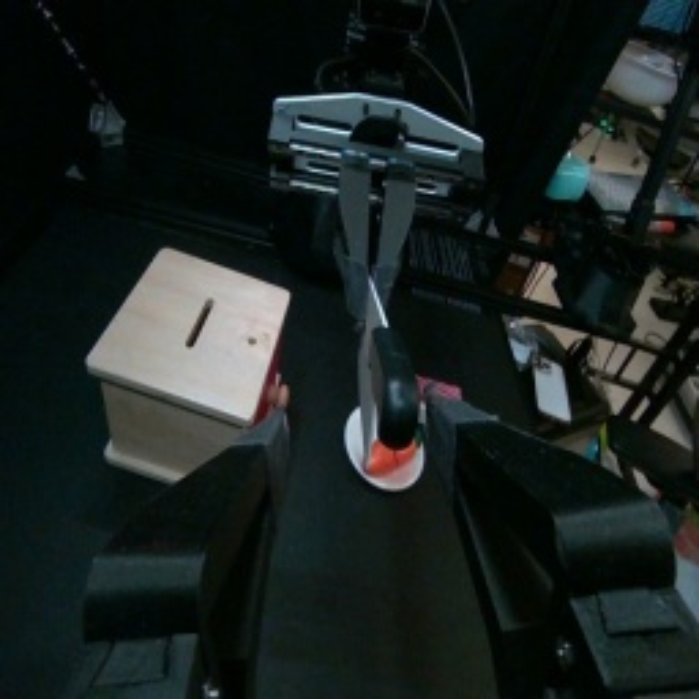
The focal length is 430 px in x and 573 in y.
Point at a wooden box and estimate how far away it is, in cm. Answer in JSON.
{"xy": [187, 361], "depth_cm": 38.1}
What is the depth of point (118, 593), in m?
0.070
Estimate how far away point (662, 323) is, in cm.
238.3
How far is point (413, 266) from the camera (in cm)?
76.2
